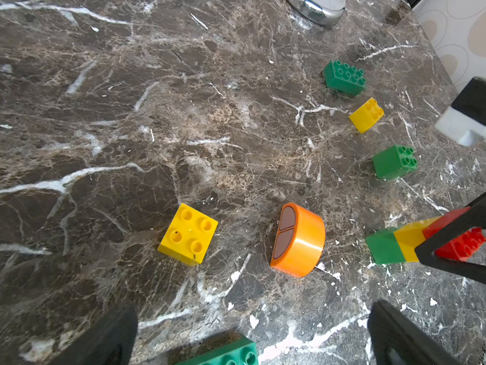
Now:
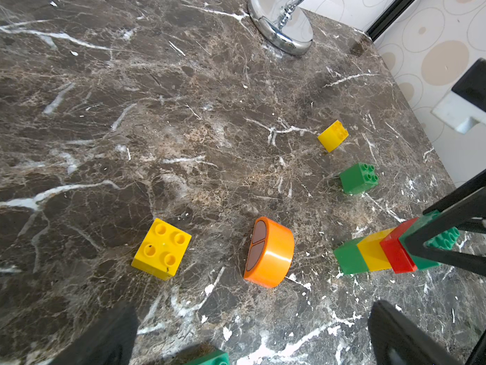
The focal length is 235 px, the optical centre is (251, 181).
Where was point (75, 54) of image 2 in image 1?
[95, 29]
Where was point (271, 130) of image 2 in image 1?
[299, 110]
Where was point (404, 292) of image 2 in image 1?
[441, 285]
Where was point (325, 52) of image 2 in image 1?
[358, 22]
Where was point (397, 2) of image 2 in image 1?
out of view
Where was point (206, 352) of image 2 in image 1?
[233, 340]
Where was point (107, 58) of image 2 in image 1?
[128, 33]
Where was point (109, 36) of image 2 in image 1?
[129, 10]
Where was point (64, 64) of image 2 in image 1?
[85, 41]
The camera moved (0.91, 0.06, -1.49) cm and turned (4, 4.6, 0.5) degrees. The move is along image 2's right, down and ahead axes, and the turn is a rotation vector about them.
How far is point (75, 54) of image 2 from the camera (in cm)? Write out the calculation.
Same point in image 1: (95, 29)
Lens distortion: small, but non-square pixels can throw off triangulation
Depth by eye ≈ 24.4 cm
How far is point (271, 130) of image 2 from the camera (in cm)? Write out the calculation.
Same point in image 1: (299, 110)
Lens distortion: small
With the camera's turn undone = (299, 110) rotated by (-4, -4.6, -0.5) degrees = (278, 128)
Parallax in x = 278 - 271 = 7 px, too small to triangulate
Depth by eye ≈ 34.3 cm
